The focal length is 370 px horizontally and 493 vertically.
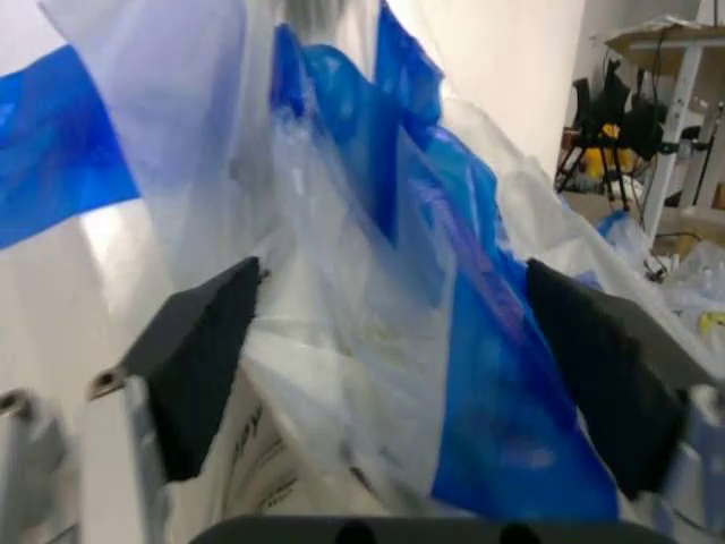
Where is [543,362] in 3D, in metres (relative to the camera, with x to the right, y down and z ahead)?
(0.057, 0.021, 0.114)

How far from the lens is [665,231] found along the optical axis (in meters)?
1.654

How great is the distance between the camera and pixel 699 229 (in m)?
1.594

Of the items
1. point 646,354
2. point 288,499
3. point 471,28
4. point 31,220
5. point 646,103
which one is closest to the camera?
point 646,354

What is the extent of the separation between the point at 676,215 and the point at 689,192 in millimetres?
211

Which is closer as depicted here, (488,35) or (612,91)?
(488,35)

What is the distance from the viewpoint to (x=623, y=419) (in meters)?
0.087

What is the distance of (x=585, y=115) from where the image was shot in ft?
7.996

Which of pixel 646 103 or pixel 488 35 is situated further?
pixel 646 103

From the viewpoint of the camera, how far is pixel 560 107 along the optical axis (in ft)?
1.917

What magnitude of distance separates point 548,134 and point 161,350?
624 millimetres

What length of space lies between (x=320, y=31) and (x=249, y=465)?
0.225 meters

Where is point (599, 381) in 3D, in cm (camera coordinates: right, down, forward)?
(6.3, 2.1, 9.5)

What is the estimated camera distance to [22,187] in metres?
0.174

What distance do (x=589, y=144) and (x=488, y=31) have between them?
2.565 meters

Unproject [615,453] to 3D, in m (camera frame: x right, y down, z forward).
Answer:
(0.063, 0.033, 0.090)

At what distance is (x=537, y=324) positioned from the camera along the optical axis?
0.120m

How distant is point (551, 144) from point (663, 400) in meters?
0.593

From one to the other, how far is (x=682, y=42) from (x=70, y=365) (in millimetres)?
1698

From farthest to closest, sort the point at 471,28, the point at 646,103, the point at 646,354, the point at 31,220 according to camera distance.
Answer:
the point at 646,103
the point at 471,28
the point at 31,220
the point at 646,354

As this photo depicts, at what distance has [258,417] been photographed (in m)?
0.259

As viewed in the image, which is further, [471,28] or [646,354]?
[471,28]

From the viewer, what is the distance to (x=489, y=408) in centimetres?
11.9
